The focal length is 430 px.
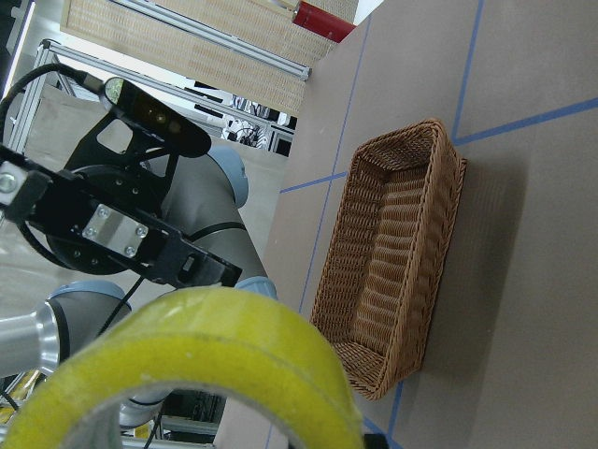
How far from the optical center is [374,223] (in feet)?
2.316

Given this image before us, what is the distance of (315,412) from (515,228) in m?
0.416

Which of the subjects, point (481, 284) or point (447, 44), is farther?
point (447, 44)

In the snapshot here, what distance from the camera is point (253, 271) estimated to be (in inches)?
15.13

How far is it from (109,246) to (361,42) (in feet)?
3.045

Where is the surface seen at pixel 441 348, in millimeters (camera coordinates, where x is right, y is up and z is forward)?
(168, -148, 510)

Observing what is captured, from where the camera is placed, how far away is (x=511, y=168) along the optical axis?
1.570ft

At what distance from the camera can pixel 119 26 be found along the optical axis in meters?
1.657

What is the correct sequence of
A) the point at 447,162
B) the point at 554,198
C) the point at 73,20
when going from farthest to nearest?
1. the point at 73,20
2. the point at 447,162
3. the point at 554,198

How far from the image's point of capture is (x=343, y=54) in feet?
3.707

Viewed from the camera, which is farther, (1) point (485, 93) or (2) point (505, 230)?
(1) point (485, 93)

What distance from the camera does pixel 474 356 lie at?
0.459m

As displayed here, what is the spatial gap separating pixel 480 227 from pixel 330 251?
0.859 ft

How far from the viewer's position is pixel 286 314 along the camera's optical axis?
0.135 metres

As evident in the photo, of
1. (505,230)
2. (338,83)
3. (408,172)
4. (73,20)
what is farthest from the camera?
(73,20)

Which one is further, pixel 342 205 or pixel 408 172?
pixel 342 205

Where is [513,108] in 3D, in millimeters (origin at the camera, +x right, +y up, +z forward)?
(248, 132, 499)

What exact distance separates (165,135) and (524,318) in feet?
1.193

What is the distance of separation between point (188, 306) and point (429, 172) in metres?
0.426

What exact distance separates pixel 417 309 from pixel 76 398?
1.510 ft

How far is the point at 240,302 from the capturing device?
0.130 m

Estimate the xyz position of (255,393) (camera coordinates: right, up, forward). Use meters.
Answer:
(-0.011, -0.041, 0.104)

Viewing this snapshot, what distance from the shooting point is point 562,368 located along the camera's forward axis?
14.42 inches
